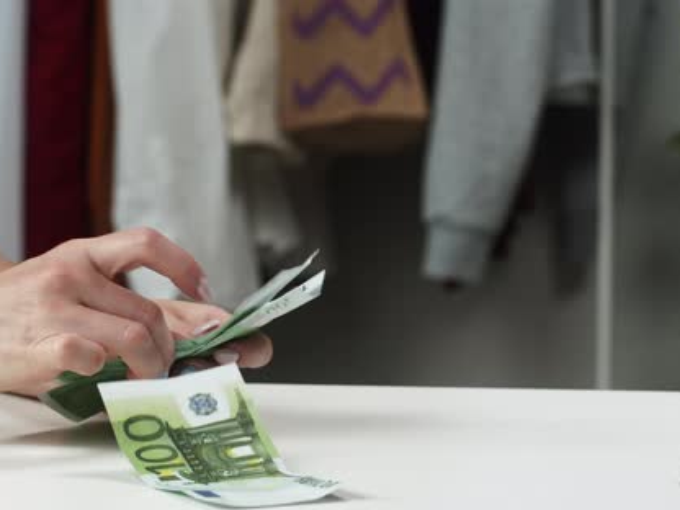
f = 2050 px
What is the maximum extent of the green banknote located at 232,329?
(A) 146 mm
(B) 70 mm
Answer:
A
